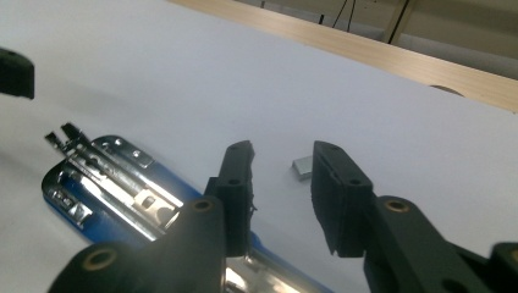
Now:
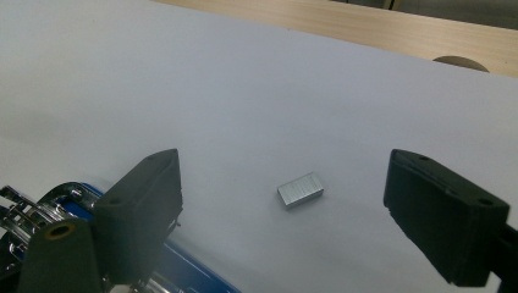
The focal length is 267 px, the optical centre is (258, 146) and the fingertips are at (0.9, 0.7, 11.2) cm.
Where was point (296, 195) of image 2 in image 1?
[308, 168]
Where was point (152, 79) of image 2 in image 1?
[183, 68]
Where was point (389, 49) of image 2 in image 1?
[391, 72]
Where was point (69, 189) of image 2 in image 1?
[112, 140]
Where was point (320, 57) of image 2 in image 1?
[331, 70]
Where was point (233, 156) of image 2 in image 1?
[256, 134]
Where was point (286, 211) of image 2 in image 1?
[298, 181]
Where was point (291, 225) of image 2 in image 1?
[302, 191]
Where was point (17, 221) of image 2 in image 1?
[72, 154]
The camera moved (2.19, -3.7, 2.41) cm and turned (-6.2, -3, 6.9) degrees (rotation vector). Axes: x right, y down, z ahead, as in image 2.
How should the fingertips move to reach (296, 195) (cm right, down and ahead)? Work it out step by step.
Match in image 1: (308, 168)
Lens distortion: small
Corrected for the turn = (308, 168) rotated by (6.2, 3, -6.9) degrees = (323, 132)
Disparity in y = 132 − 195 = -63 px
Pixels from centre = 132 − 146 = -14 px
Depth = (focal length × move down − pixels from centre × move ahead) / disparity = (267 × (-3.7) − (-14) × 2.41) / (-63) = (-987.9 − (-33.74)) / (-63) = -954.16 / (-63) = 15.1 cm
Right of the camera = (x − centre x) × depth / focal length = (296 − 258) × 15.1 / 267 = 2.1 cm
Down from the camera = (y − centre y) × depth / focal length = (195 − 146) × 15.1 / 267 = 2.8 cm
From the fingertips = (right, down, depth) − fingertips = (2.1, 2.8, 15.1) − (0.9, 0.7, 11.2) = (1.2, 2.1, 3.9) cm
If I closed now, would that point be between the fingertips? no
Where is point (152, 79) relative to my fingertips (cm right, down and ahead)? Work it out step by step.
Match in image 1: (183, 68)
Lens distortion: small
Corrected for the turn = (183, 68) rotated by (6.2, 3, -6.9) degrees = (185, 46)
Disparity in x = 185 − 152 = 33 px
Pixels from centre = 185 − 258 = -73 px
Depth = (focal length × move right − pixels from centre × move ahead) / disparity = (267 × 2.19 − (-73) × 2.41) / 33 = (584.73 − (-175.93)) / 33 = 760.66 / 33 = 23.1 cm
Right of the camera = (x − centre x) × depth / focal length = (152 − 258) × 23.1 / 267 = -9.2 cm
Down from the camera = (y − centre y) × depth / focal length = (79 − 146) × 23.1 / 267 = -5.8 cm
From the fingertips = (right, down, depth) − fingertips = (-9.2, -5.8, 23.1) − (0.9, 0.7, 11.2) = (-10.1, -6.5, 11.9) cm
If I closed now, would that point be between the fingertips? no
